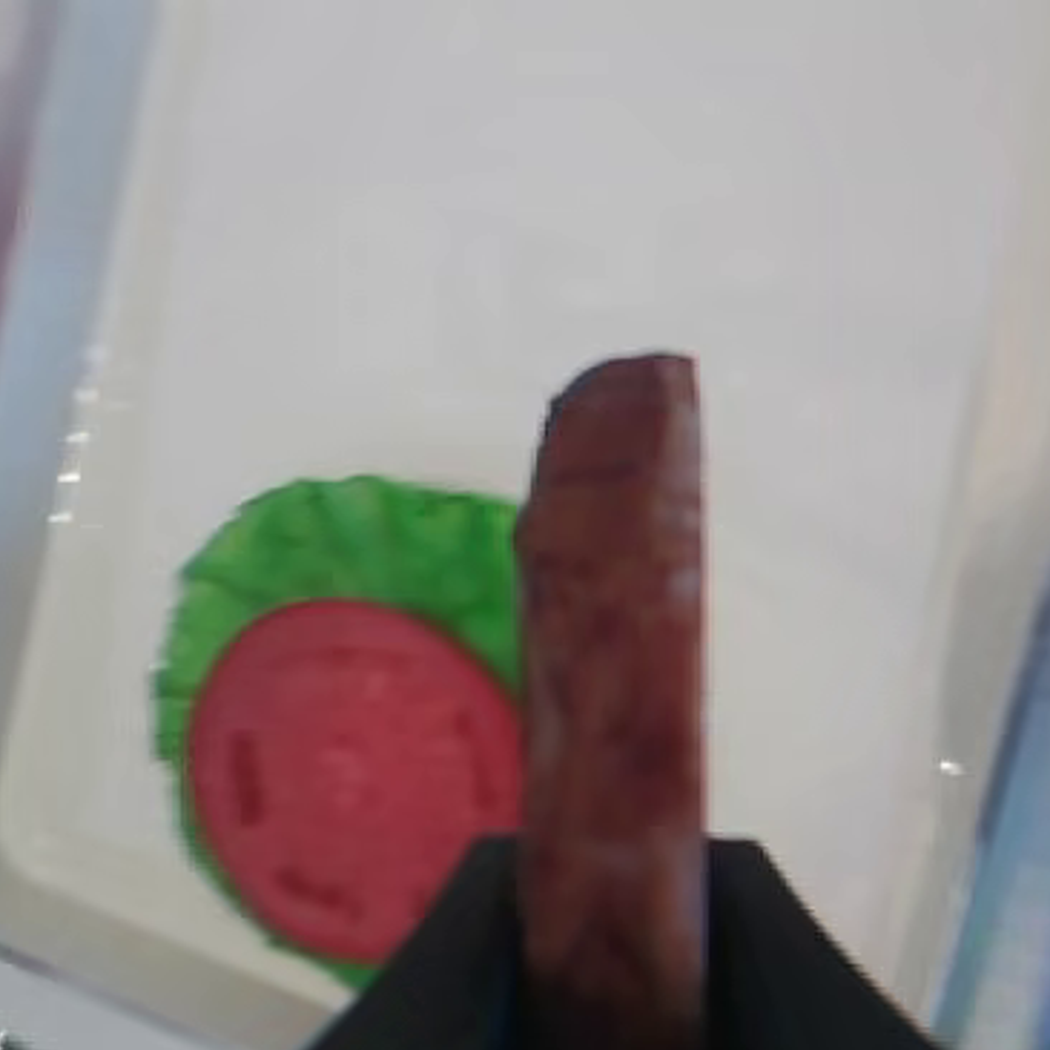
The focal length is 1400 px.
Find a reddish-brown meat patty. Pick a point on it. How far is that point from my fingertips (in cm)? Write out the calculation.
Where the fingertips would meet: pixel (611, 932), depth: about 12.2 cm
Reddish-brown meat patty: pixel (618, 661), depth: about 9.3 cm
Ahead = object depth - fingertip depth = 9.3 - 12.2 = -2.9 cm
Right of the fingertips: about 0.1 cm
Down from the fingertips: about -2.4 cm
Total distance = sqrt(ahead^2 + right^2 + down^2) = sqrt((-2.9)^2 + 0.1^2 + (-2.4)^2) = 3.8 cm
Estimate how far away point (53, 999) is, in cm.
35.9
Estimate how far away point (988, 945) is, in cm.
30.0
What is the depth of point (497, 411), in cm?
32.8
